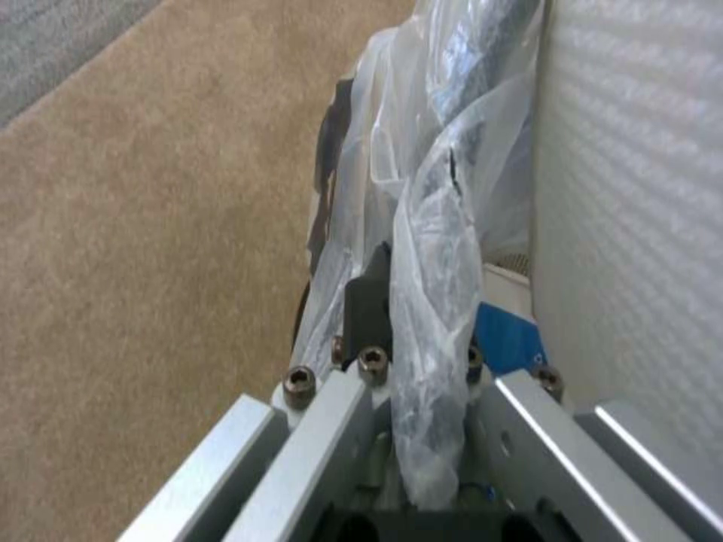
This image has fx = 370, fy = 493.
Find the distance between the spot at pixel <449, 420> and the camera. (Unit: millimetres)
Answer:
93 mm, roughly.
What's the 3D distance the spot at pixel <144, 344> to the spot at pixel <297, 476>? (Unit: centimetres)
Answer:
The distance is about 35.8 cm.
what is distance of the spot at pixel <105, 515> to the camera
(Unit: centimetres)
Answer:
It's roughly 29.8 cm from the lens.
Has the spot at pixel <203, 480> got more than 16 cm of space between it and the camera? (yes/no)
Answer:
no
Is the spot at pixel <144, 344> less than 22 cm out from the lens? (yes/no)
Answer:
no
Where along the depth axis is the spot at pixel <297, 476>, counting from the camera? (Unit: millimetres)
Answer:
The depth is 66 mm.
